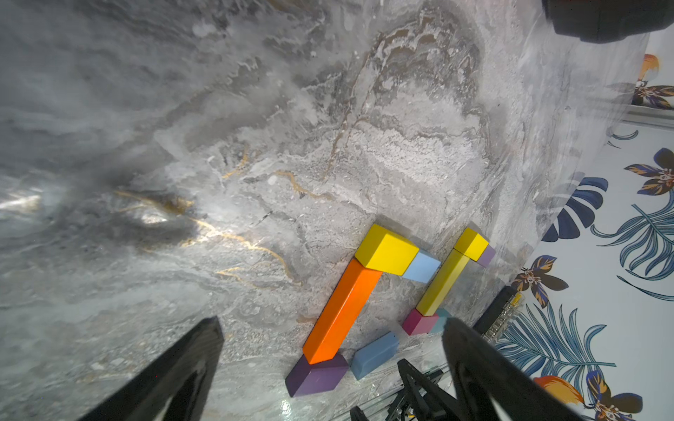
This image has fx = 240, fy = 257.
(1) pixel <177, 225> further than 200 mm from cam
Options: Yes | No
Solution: No
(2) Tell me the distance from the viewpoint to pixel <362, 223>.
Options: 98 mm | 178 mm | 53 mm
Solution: 178 mm
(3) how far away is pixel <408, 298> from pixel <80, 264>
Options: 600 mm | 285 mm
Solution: 285 mm
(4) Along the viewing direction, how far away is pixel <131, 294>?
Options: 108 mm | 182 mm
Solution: 108 mm
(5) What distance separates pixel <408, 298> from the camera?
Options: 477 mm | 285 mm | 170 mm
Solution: 285 mm
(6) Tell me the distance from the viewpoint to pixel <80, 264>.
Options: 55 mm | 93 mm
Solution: 93 mm
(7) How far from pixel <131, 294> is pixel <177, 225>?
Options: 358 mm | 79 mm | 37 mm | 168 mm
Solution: 37 mm
